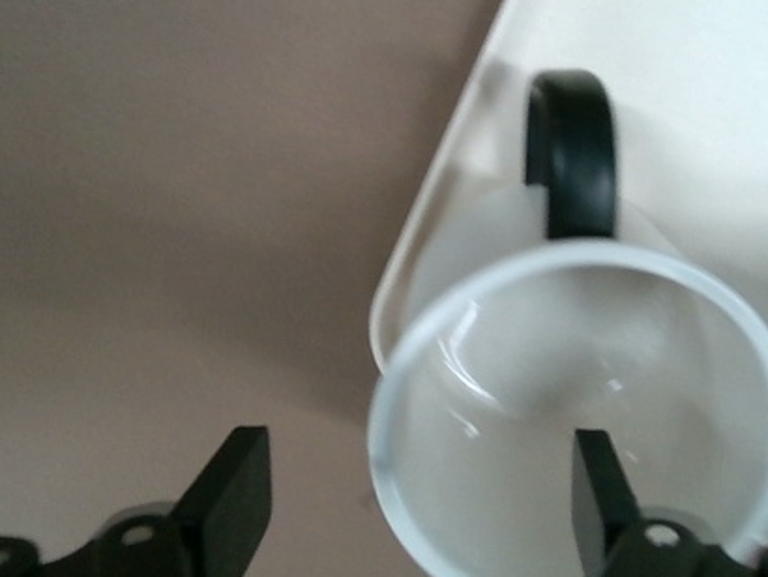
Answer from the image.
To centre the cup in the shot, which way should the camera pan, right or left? right
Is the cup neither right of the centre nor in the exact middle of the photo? no
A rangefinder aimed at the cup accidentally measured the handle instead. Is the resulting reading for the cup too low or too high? too low
